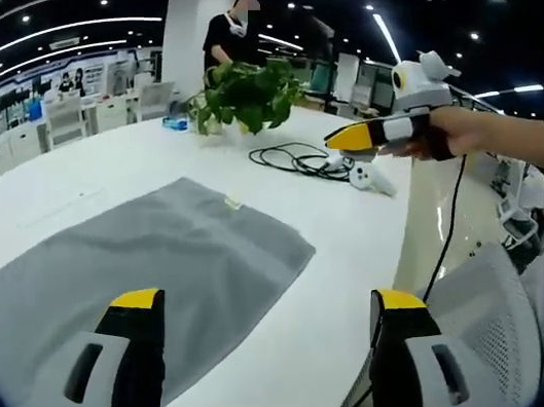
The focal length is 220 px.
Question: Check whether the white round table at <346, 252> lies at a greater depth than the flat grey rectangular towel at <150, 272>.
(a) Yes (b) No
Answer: a

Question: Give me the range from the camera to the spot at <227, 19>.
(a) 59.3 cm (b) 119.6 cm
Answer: b

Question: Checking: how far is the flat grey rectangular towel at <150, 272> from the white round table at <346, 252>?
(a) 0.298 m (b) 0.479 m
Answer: a

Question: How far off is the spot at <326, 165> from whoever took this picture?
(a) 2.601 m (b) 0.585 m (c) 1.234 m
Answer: b

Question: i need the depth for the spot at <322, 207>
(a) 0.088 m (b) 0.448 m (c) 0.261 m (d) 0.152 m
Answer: b

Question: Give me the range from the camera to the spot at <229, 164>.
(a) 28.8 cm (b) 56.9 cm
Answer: b

